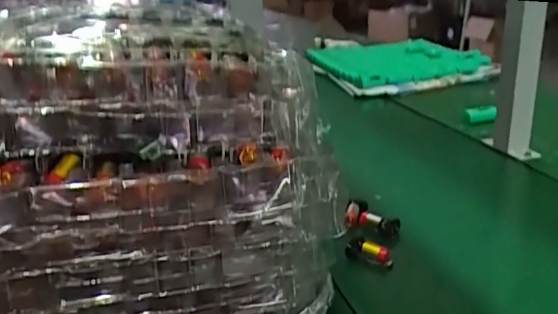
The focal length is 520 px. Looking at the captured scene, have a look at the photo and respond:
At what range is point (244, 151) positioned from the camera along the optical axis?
13.09 inches

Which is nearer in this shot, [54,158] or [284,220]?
[54,158]

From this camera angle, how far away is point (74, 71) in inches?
11.21

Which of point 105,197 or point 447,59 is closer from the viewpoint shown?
point 105,197

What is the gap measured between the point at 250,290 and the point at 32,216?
0.157 m

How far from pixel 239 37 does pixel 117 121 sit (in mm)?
137

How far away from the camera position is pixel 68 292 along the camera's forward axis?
330 millimetres

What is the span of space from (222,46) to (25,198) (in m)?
0.149

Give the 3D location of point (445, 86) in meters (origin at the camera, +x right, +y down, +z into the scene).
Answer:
(0.405, -0.171, 1.277)

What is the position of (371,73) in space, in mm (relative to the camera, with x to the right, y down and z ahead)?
(249, -225, 1416)

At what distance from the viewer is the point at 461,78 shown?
1.295 metres

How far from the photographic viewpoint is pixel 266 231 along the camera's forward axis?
0.335m

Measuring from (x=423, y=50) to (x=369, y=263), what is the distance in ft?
3.828

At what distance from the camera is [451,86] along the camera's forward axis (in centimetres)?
125.5

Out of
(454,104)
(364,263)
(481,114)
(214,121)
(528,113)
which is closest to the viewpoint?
(214,121)

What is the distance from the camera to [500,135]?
90.2 centimetres

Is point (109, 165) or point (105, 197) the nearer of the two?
point (105, 197)

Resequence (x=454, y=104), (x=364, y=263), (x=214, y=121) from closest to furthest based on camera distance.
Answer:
1. (x=214, y=121)
2. (x=364, y=263)
3. (x=454, y=104)

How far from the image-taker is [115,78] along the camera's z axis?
0.294 meters

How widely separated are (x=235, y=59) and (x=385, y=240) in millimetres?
385

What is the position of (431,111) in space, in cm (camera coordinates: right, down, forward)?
(34.8, -10.5, 119.7)

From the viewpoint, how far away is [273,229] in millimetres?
331

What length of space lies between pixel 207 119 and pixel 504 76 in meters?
0.688
